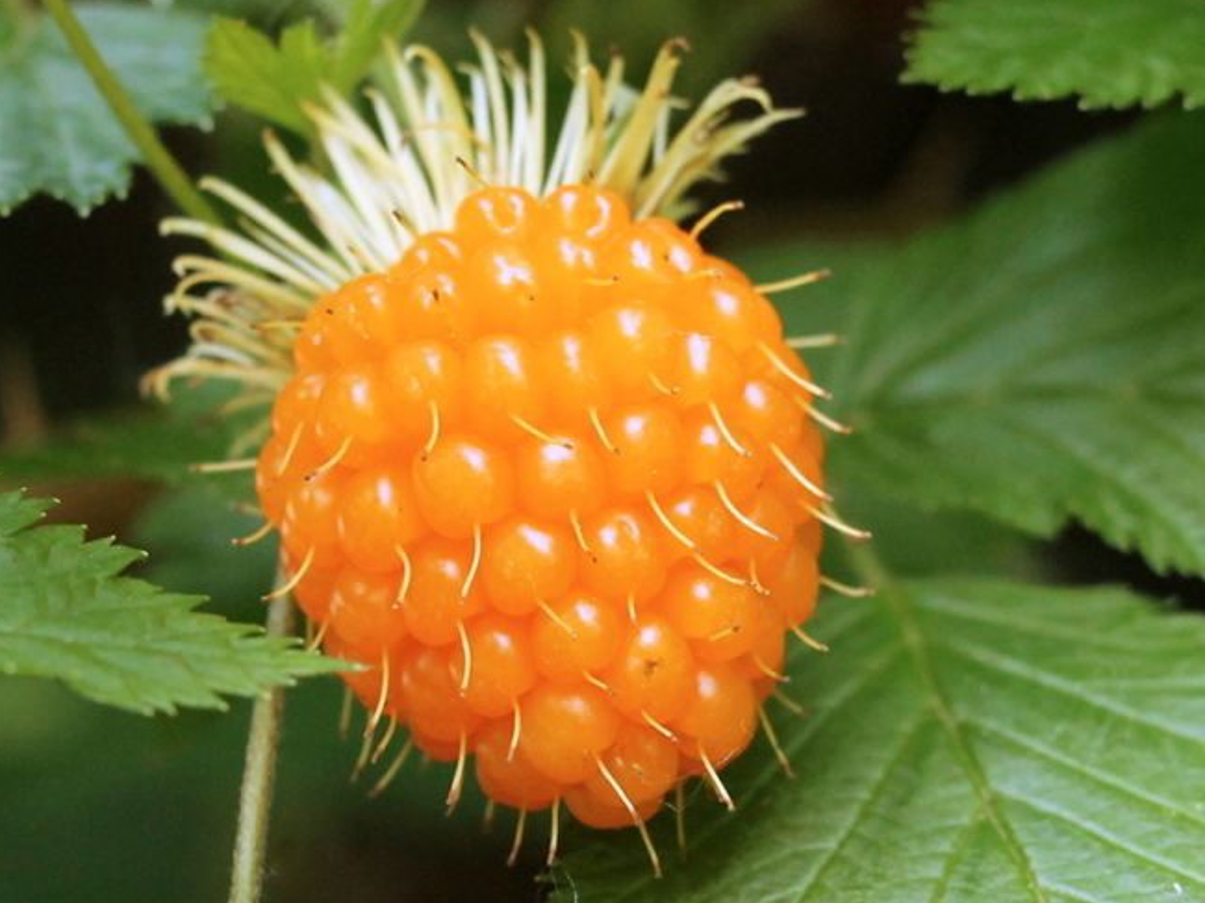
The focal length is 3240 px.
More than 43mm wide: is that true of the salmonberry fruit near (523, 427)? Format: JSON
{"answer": false}

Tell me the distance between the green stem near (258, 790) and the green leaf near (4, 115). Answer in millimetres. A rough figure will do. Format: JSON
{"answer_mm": 38}

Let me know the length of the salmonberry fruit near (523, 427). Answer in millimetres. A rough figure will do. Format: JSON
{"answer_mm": 26}

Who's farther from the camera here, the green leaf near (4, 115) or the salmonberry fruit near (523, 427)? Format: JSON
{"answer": "green leaf"}

